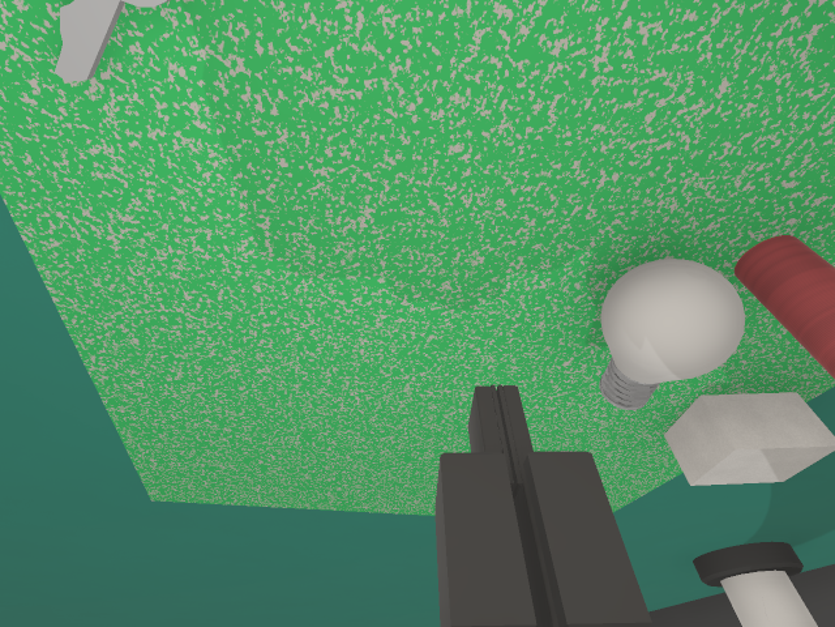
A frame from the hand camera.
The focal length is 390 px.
Are my fingertips within 10 centimetres of the block located at (748, 438)? nope
distance left right from fingers to the bulb located at (667, 328) (cm)? Spell it out. right: four centimetres
Find the depth of the spot at (652, 86). Give it in cm. Spell it out. nine centimetres
Robot, is the cylinder located at (795, 291) under 20 centimetres from your finger tips? yep
